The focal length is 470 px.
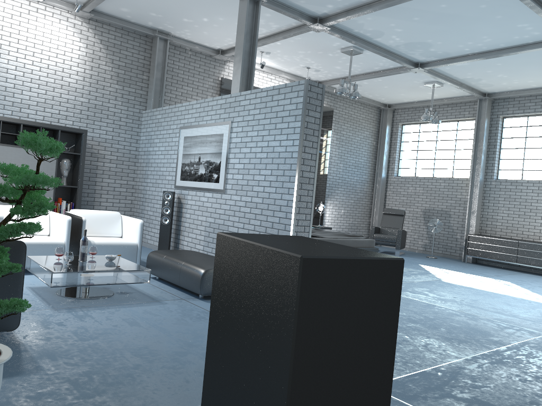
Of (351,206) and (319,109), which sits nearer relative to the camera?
(319,109)

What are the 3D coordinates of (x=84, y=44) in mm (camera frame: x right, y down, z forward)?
(-3232, -2763, 8153)

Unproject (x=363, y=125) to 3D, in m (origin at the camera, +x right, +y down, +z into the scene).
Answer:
(2.55, -2.15, 12.94)

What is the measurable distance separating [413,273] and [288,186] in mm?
3869

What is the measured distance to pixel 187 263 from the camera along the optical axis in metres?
4.98

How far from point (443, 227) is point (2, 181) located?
9757mm

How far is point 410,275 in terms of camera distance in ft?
26.2

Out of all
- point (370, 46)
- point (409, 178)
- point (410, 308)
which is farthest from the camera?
point (409, 178)

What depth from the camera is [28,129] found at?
7.49m

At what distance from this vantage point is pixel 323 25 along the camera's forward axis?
7387mm

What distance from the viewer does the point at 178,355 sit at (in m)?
3.12

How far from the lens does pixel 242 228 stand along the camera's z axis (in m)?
6.21

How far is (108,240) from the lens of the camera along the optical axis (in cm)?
576

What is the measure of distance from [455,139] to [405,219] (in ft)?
7.99

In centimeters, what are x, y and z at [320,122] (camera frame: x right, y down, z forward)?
(59, -96, 561)

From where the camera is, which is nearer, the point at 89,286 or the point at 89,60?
the point at 89,286

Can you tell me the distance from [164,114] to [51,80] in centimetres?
193

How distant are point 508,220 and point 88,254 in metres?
9.14

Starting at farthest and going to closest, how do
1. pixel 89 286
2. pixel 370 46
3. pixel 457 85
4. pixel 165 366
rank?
pixel 457 85
pixel 370 46
pixel 89 286
pixel 165 366

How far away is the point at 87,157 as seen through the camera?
8.31 meters

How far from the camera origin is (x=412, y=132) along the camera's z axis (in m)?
13.0

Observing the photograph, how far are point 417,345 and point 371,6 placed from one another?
489cm

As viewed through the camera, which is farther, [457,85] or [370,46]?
[457,85]
